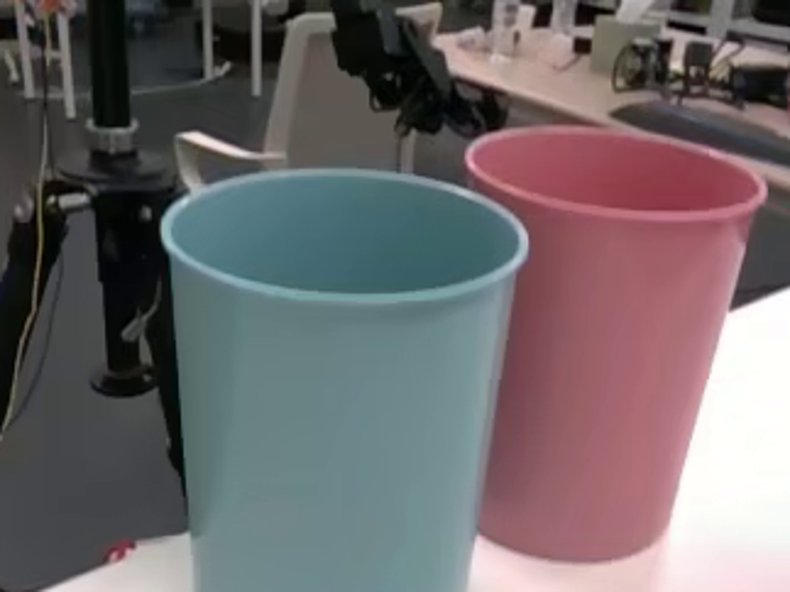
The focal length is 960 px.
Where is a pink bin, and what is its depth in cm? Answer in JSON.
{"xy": [627, 284], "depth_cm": 48.3}
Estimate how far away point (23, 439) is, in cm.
219.4
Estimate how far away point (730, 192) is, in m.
0.553
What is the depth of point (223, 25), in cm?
610.6
